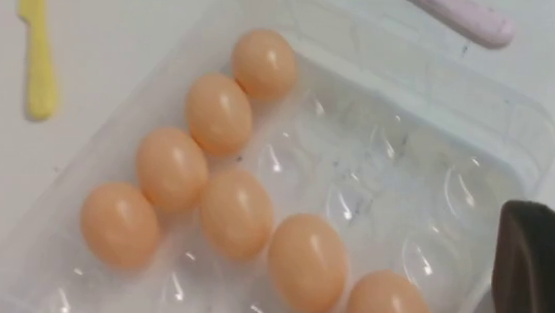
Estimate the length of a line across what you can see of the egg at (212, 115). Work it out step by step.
Real size ≈ 4.3 cm
Edges: (186, 115), (252, 115)
Size in pixels = 252 − 186 = 66 px
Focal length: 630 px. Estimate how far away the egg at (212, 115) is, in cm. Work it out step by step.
Distance from the camera = focal length × real size / size in pixels = 630 × 4.3 / 66 = 41.0 cm
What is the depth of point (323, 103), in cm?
43.6
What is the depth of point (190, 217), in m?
0.400
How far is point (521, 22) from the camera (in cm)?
43.8
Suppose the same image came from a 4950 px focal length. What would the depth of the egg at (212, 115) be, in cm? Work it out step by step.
Distance from the camera = focal length × real size / size in pixels = 4950 × 4.3 / 66 = 322.5 cm
